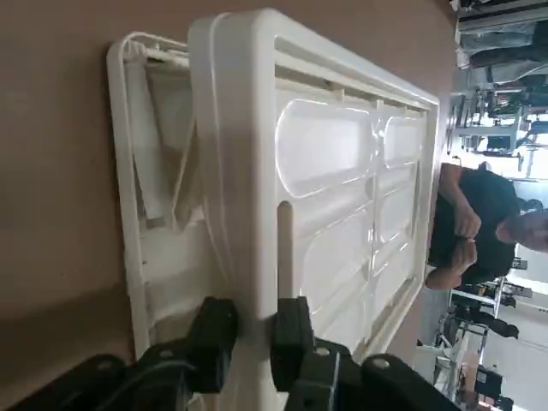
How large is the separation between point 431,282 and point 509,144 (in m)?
5.333

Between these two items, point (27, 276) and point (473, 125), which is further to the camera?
point (473, 125)

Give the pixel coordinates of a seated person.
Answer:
(479, 223)

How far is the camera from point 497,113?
18.116ft

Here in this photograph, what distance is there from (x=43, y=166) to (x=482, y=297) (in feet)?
26.000

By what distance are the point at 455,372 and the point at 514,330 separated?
15.549 feet

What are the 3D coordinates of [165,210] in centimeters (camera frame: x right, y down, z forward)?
(-6.9, 0.1, 20.6)

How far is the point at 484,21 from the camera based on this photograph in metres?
0.855

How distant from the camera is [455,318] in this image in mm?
6568

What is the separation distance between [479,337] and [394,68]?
23.687 feet

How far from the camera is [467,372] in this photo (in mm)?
2432

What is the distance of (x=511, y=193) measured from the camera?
1.347 m

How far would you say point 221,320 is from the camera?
0.379ft

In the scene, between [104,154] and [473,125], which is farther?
[473,125]

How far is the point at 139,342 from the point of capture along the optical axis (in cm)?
21.2

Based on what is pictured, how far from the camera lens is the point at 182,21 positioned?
21.6 cm

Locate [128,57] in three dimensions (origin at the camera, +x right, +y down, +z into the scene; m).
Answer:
(-0.079, -0.081, 0.175)

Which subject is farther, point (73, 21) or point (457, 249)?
point (457, 249)
